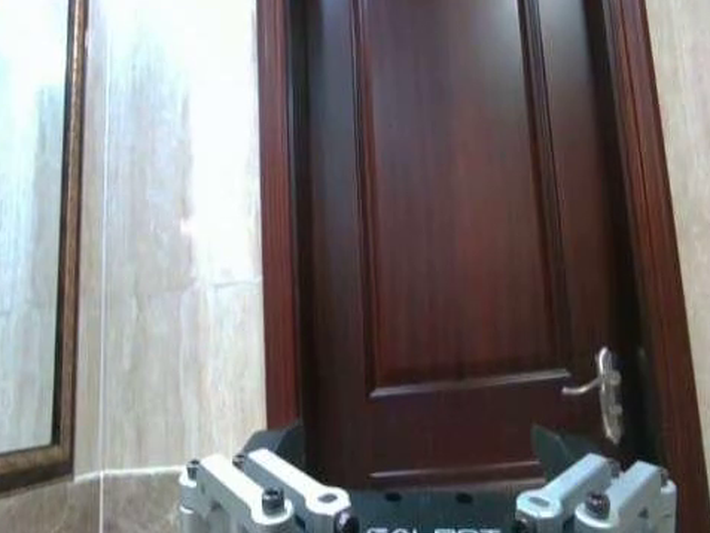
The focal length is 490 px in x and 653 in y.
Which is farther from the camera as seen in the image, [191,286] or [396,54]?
[396,54]

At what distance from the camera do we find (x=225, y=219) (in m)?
1.08

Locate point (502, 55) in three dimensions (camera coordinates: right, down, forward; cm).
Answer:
(34.8, -37.1, 111.0)

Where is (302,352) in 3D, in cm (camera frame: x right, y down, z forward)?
(-10.5, 13.4, 101.9)

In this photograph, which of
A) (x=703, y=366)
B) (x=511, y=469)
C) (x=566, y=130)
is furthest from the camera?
(x=566, y=130)

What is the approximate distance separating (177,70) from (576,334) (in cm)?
100.9

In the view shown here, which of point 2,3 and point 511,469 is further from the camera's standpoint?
point 2,3

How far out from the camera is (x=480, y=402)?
101.1 cm

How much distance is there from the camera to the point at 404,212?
43.56 inches

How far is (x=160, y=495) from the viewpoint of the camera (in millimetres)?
1002

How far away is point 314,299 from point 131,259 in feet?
1.35

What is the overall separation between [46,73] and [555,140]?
113.1cm

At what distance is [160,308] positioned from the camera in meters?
1.08

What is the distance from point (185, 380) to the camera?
1045 mm

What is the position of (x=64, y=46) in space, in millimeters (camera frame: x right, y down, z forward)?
(-604, -345, 1062)

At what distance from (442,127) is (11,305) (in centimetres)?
103.4

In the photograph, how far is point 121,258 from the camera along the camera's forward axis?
112.2 centimetres

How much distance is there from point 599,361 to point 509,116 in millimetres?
451

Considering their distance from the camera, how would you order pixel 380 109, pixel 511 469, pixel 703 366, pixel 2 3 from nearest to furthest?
1. pixel 703 366
2. pixel 511 469
3. pixel 380 109
4. pixel 2 3

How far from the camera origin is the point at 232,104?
1.12m

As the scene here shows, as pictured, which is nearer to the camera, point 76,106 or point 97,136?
point 76,106

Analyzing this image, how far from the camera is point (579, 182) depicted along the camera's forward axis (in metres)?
1.03

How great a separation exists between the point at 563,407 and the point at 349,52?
79.3cm
